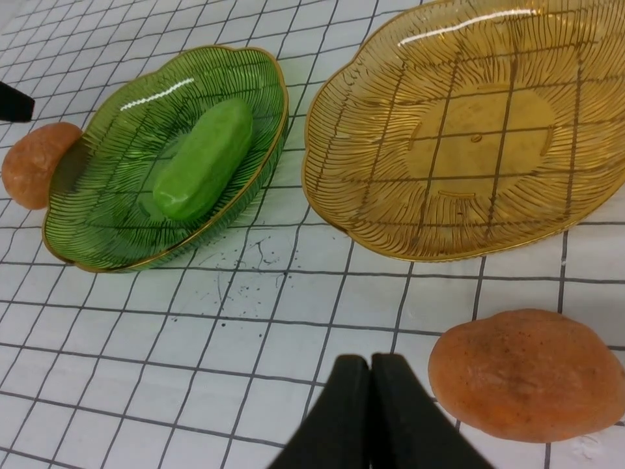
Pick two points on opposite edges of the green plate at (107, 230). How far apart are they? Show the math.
Real size ≈ 24.5 cm
Edges: (42, 231), (287, 95)
Size in pixels = √((287 - 42)² + (231 - 95)²) = 280 px
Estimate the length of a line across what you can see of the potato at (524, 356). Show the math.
Real size ≈ 6.1 cm
Edges: (520, 310), (534, 442)
Size in pixels = √((534 - 520)² + (442 - 310)²) = 133 px
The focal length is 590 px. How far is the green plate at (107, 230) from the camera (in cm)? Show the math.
Depth = focal length · real size / size in pixels = 590 · 24.5 / 280 = 51.6 cm
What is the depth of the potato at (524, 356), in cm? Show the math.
Depth = focal length · real size / size in pixels = 590 · 6.1 / 133 = 27.1 cm
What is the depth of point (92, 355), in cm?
46.8
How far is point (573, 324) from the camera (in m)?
0.276
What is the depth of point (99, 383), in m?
0.448
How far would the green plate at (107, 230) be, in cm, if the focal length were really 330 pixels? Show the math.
Depth = focal length · real size / size in pixels = 330 · 24.5 / 280 = 28.9 cm
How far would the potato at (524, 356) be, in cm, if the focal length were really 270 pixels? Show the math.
Depth = focal length · real size / size in pixels = 270 · 6.1 / 133 = 12.4 cm
